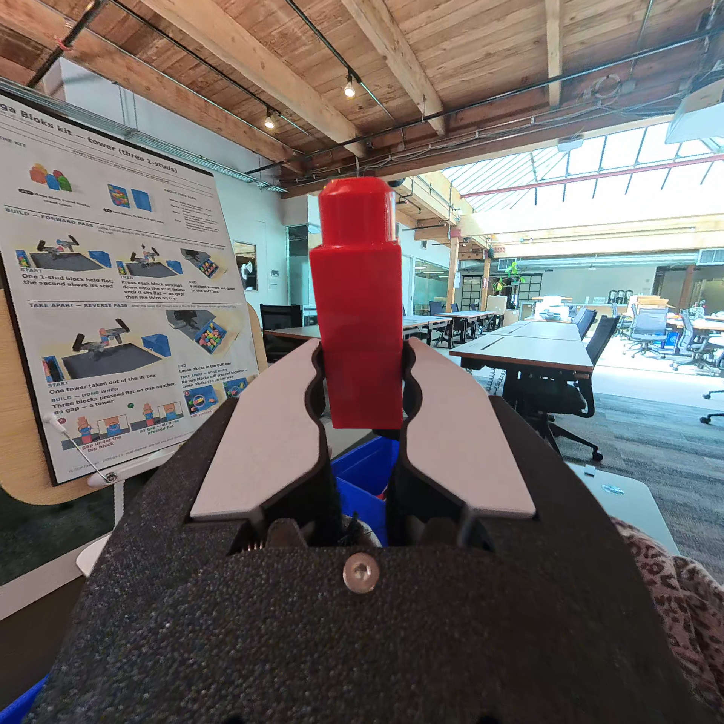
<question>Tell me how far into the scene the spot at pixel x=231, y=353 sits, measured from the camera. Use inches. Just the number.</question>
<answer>20.1</answer>
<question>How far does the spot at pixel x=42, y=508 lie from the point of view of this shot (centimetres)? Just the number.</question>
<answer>153.6</answer>
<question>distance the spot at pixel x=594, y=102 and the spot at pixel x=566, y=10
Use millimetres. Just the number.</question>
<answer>1003</answer>
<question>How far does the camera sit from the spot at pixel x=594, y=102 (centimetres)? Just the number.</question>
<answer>317.7</answer>
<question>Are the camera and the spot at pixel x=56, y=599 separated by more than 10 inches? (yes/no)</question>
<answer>yes</answer>
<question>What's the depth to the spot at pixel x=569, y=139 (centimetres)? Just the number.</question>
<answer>340.6</answer>
